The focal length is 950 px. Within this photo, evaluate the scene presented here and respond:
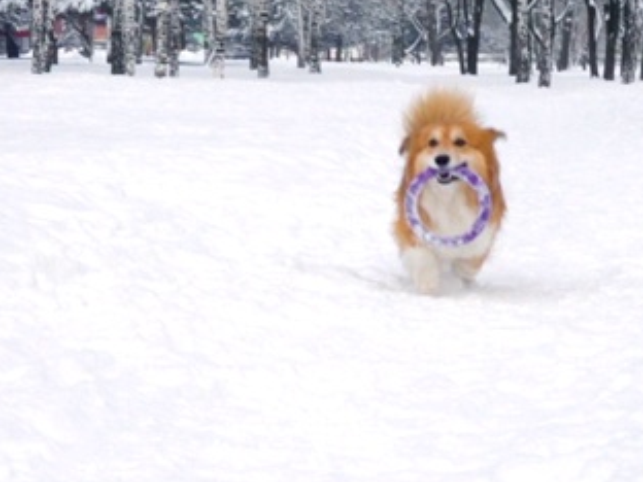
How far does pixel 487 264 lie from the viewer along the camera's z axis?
7936 mm

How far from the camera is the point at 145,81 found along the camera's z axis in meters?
22.0

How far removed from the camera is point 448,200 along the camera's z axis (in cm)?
650

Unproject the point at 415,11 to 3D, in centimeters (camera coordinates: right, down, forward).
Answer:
(531, -1303, 5421)

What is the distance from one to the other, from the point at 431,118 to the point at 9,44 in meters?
43.0

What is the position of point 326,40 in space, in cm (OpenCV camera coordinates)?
(36, -1413, 6710)

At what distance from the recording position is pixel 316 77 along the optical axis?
96.5ft

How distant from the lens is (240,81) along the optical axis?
24052mm

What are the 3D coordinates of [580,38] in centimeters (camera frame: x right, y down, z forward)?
(1681, -1321, 6227)

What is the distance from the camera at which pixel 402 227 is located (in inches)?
267

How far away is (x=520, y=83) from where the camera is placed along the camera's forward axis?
27500 millimetres

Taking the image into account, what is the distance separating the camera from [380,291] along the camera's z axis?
669 cm

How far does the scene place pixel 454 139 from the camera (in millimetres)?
6440

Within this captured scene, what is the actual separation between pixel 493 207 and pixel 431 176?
0.58 meters

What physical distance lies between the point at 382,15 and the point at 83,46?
22026 mm
